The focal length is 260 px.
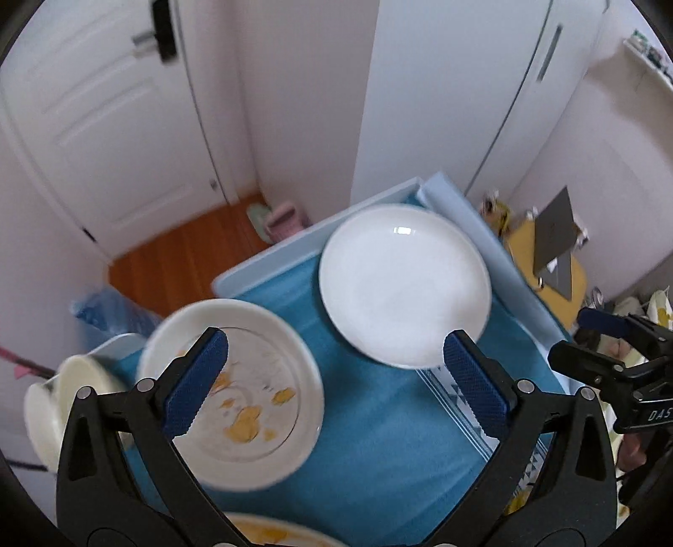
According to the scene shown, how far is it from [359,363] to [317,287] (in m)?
0.097

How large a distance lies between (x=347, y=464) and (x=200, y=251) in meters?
1.190

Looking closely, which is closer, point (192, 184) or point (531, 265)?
point (531, 265)

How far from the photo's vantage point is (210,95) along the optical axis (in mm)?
767

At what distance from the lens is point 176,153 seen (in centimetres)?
89.4

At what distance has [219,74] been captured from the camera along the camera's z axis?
71.3 cm

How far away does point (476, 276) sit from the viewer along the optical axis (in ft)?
0.865

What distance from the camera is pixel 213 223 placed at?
1223mm

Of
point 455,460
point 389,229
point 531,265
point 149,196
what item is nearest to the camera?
point 455,460

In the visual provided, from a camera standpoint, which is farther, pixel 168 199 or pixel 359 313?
pixel 168 199

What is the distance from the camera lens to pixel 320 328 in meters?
0.266

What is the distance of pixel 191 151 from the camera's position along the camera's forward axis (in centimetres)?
93.5

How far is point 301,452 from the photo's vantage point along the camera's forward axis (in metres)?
0.190

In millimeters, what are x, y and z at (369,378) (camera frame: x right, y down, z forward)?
(34, 114, 246)

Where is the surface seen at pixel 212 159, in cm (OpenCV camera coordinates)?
(-59.5, -51.8, 104.1)

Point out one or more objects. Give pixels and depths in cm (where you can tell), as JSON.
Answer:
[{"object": "clean white plate", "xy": [403, 286], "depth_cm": 29.0}, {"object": "cream bowl", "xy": [63, 395]}, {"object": "stained plate", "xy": [235, 395], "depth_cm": 21.6}, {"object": "blue cloth", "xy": [378, 442], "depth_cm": 21.2}]

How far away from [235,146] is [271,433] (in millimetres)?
1212

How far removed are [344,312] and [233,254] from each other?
101.3 centimetres
